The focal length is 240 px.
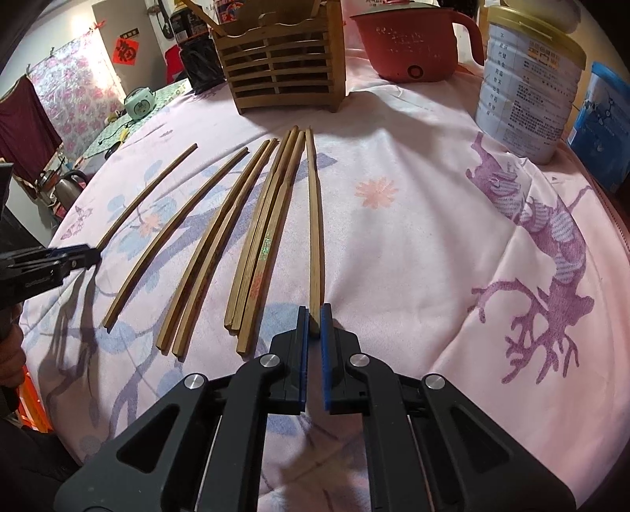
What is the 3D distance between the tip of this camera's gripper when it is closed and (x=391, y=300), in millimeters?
42

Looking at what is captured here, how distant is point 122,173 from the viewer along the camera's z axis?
0.859ft

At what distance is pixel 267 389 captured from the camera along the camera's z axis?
0.066 metres

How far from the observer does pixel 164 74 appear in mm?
1889

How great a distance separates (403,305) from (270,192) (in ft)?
0.414

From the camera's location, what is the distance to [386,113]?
0.781 feet

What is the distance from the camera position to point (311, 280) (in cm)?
14.1

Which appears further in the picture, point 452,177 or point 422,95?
point 422,95

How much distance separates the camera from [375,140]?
20.7 cm

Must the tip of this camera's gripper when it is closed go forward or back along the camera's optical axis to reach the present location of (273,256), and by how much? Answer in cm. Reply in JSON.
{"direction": "forward", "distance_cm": 2.4}

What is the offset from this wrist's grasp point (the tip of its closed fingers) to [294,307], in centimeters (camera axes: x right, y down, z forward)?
(-1.3, -0.5, 0.4)

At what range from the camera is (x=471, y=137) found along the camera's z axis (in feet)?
0.675

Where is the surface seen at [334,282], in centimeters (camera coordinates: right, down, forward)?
(1.1, 1.8, 13.9)

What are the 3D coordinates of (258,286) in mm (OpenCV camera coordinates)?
(-34, 20, 141)

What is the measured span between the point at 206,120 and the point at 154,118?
0.597 feet

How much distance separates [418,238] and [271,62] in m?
0.248

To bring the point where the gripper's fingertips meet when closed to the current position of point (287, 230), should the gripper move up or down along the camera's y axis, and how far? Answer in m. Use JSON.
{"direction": "up", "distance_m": 0.051}

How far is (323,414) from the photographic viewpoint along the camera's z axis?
9.9cm

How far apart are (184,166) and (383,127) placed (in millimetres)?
221

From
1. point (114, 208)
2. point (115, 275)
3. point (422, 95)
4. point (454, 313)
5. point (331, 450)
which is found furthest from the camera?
point (422, 95)

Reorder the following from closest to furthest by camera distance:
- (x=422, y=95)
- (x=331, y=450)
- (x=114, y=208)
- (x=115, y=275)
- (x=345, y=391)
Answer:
1. (x=345, y=391)
2. (x=331, y=450)
3. (x=115, y=275)
4. (x=114, y=208)
5. (x=422, y=95)

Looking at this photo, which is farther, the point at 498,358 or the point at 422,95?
the point at 422,95

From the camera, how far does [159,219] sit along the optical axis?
19.0 centimetres

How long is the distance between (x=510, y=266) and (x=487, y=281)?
1.05 inches

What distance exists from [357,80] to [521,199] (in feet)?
0.993

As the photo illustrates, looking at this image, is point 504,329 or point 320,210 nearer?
point 504,329

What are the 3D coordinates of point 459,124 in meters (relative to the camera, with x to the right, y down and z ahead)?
(0.171, -0.152, 0.222)
